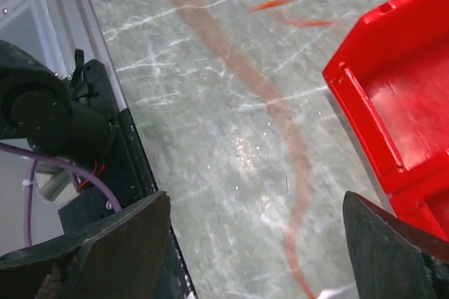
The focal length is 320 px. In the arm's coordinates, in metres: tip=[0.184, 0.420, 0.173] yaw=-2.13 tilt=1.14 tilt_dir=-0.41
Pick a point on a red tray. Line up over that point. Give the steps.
Red tray: at (424, 77)
Going straight down, the gripper lands at: (316, 219)
Gap right in the image ≈ 0.101 m
Gap up in the image ≈ 0.121 m
Image right, in the arm's axes = (cos(yaw), sin(yaw)) = (cos(-2.13), sin(-2.13)) = (-0.531, -0.848)
Image up, in the arm's axes = (-sin(yaw), cos(yaw)) = (0.848, -0.531)
Move = gap right · image right + gap up · image up = 0.101 · (-0.531, -0.848) + 0.121 · (0.848, -0.531) = (0.049, -0.150) m
Goal = tip + move = (0.184, 0.420) + (0.049, -0.150) = (0.233, 0.270) m
Length of the move = √(0.049² + (-0.150)²) = 0.158 m
Already lined up (within 0.02 m)? 0.158 ≥ 0.02, so no
